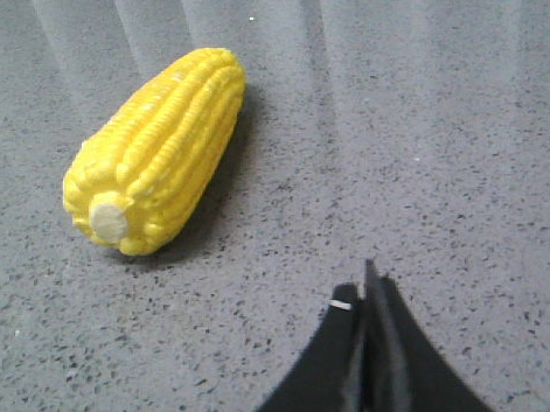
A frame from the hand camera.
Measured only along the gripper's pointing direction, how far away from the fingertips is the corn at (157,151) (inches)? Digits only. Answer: 4.6
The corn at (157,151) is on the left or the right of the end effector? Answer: left
